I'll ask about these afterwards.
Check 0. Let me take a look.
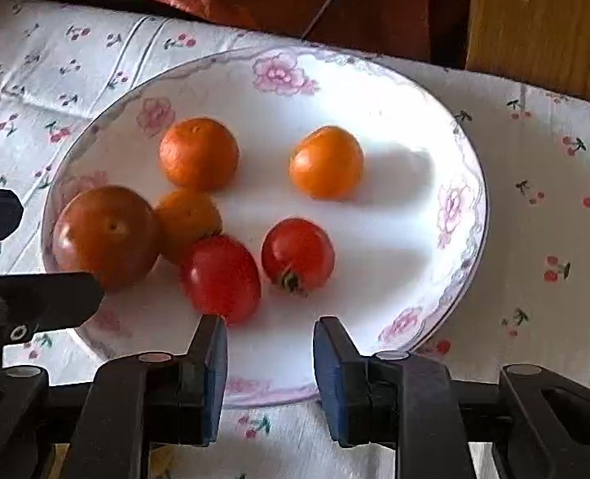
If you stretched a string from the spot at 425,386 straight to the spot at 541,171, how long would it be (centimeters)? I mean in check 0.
21.0
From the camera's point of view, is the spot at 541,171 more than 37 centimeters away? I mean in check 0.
no
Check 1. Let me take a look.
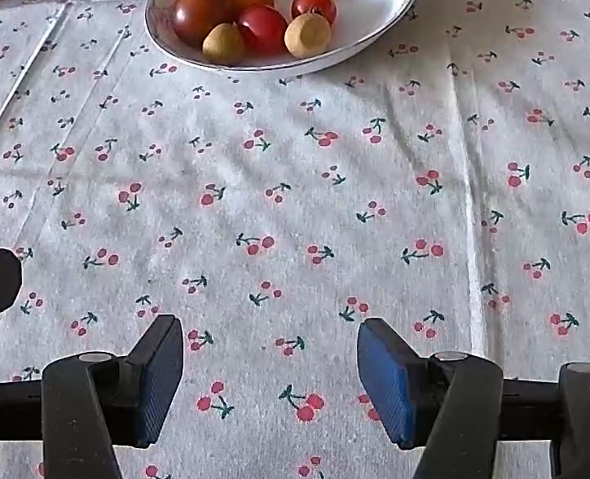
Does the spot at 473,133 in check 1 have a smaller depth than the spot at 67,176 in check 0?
no
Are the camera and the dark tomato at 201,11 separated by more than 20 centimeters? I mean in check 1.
yes
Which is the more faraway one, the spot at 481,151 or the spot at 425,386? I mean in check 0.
spot at 481,151
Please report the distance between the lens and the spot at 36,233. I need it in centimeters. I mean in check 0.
27.7
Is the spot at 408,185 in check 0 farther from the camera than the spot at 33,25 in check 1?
no
